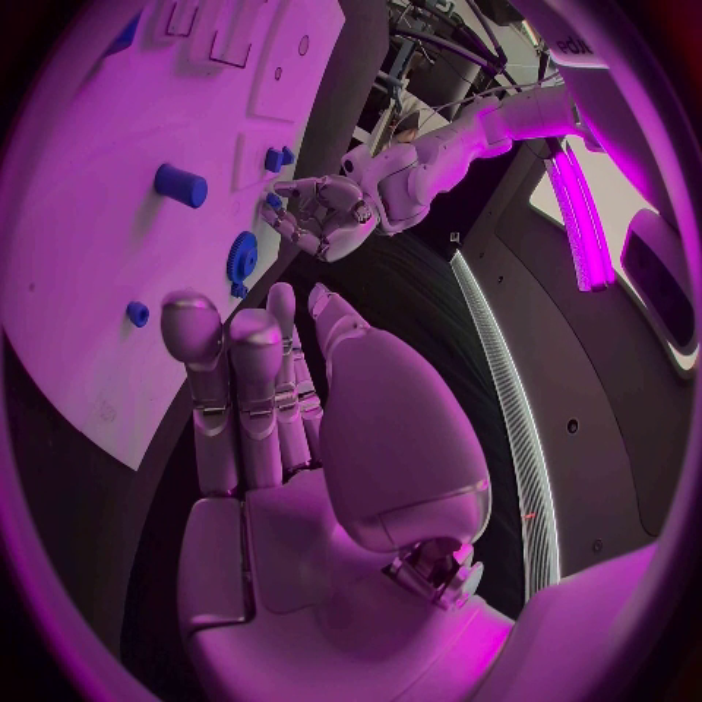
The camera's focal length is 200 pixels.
Input: Which is at a greater distance from the camera, the spot at (430,326) or the spot at (277,218)?
Output: spot at (430,326)
Input: How far is the spot at (198,272) from me, looking through this camera in cm? Leave out the unit.
Output: 17.0
Input: Of the spot at (199,259) and the spot at (239,262), which one is farther from the camera?
Output: spot at (239,262)
Input: How far are the spot at (198,272) and the spot at (277,218) from each other in cm? Leave out the unit.
Output: 12.0
